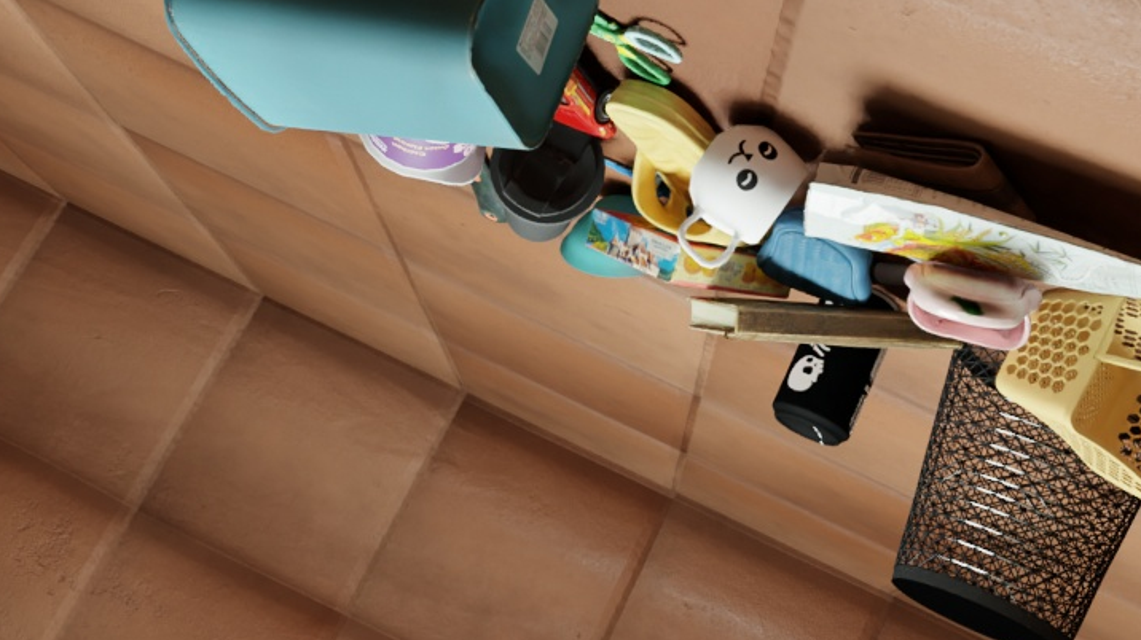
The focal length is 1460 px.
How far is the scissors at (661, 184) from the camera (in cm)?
140.1
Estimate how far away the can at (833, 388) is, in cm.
141.2
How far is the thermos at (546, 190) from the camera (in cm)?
142.4
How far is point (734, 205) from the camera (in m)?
1.124
